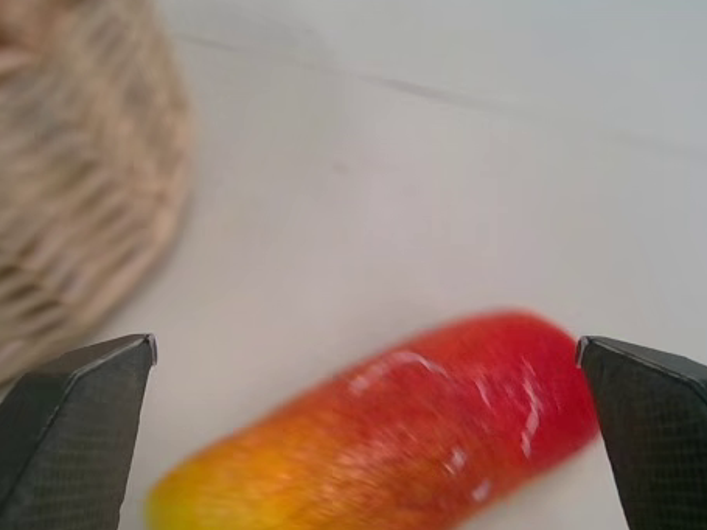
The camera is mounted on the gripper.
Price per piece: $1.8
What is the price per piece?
$1.8
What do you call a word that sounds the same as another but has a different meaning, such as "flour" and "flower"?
It is called a homophone.
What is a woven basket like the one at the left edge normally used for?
Holding or carrying things
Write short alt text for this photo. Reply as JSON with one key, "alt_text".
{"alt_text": "A blurry close-up of a red and yellow fruit-like object on a pale surface, with a woven item at the left and dark gripper fingers at the sides."}
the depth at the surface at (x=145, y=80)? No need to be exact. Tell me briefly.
Approximately 18 centimetres.
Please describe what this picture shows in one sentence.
Two dark gripper fingers frame a blurry view of a rounded object fading from red to yellow on a whitish surface, with part of a tan woven item at the upper left.
